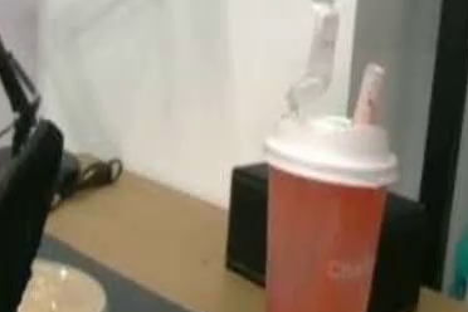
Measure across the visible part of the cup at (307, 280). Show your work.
Real size ~ 6.9 cm
Opposite edges: (265, 280), (371, 281)
Size in the image = sqrt((371 - 265)**2 + (281 - 280)**2) = 106 px
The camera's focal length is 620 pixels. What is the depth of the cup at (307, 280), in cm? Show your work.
Depth = focal length * real size / size in the image = 620 * 6.9 / 106 = 40.4 cm
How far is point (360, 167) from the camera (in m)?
0.370
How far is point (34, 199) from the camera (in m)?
0.109
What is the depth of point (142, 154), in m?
1.066
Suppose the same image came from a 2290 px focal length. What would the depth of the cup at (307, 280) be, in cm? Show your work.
Depth = focal length * real size / size in the image = 2290 * 6.9 / 106 = 149.1 cm
